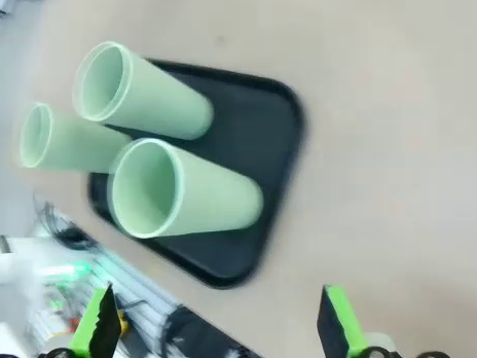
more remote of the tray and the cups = tray
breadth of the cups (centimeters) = 7.8
